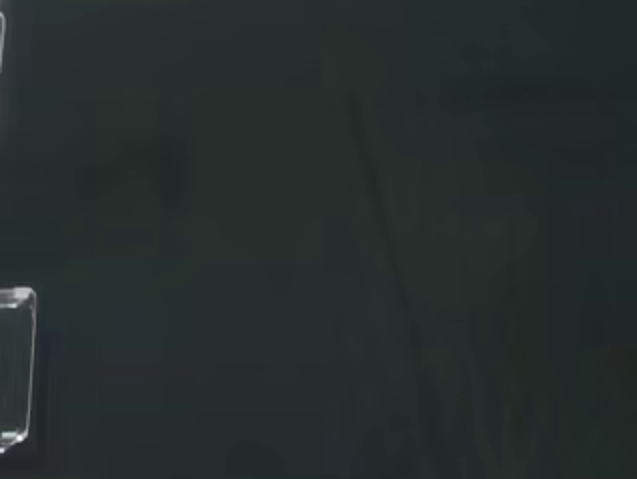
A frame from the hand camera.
1. Tell me the distance between the camera and the spot at [280, 145].
a. 73.6 cm
b. 242.4 cm
c. 440.0 cm
d. 133.5 cm
a
2. Could you work out the distance between the spot at [388, 115] and the spot at [280, 145]?
a. 2.6 cm
b. 4.4 cm
c. 7.6 cm
c
3. If I drew a straight line from the spot at [103, 445] to the spot at [203, 439], how long would it be?
a. 2.8 cm
b. 4.7 cm
b
4. Checking: how far is the spot at [360, 282] from my camera right now?
a. 144.2 cm
b. 30.3 cm
c. 314.6 cm
d. 66.1 cm
d
5. What's the z-distance of the spot at [557, 435] from the camera?
a. 60.2 cm
b. 116.9 cm
c. 31.0 cm
a
6. What's the distance to the spot at [175, 55] from the camera position?
a. 41.5 cm
b. 79.0 cm
b
7. Between the spot at [388, 115] and the spot at [103, 445], what's closest to the camera?
a. the spot at [103, 445]
b. the spot at [388, 115]
a
8. What is the direct line distance between the spot at [557, 435] and the spot at [175, 55]?
a. 7.6 cm
b. 12.7 cm
c. 35.0 cm
d. 21.1 cm
c
